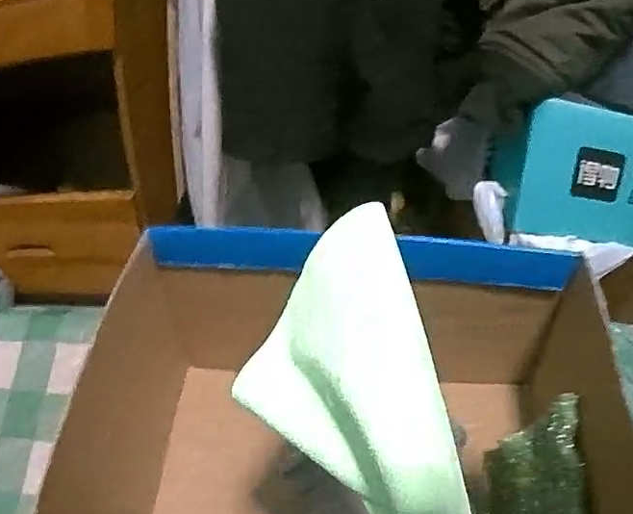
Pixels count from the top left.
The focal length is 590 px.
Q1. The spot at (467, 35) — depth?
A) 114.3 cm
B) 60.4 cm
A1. B) 60.4 cm

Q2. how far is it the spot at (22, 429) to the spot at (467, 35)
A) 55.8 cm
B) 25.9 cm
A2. A) 55.8 cm

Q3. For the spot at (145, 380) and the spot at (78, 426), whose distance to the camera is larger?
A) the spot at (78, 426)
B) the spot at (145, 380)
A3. B) the spot at (145, 380)

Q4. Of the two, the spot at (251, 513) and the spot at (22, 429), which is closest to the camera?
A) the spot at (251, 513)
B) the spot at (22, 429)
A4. A) the spot at (251, 513)

